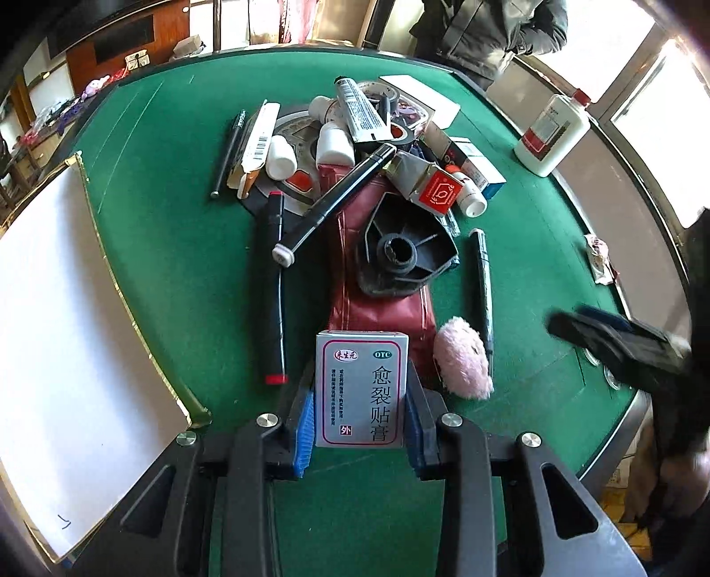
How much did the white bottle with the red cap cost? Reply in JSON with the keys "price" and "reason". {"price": null, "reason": "The photo doesn't show what the bottle cost, so I can't tell."}
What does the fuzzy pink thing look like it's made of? It looks like it's made of soft, fluffy fabric or fibre.
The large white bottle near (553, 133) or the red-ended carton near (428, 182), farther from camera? The large white bottle lies farther out.
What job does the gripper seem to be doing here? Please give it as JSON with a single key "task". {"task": "picking up or placing a small box among a pile of assorted items"}
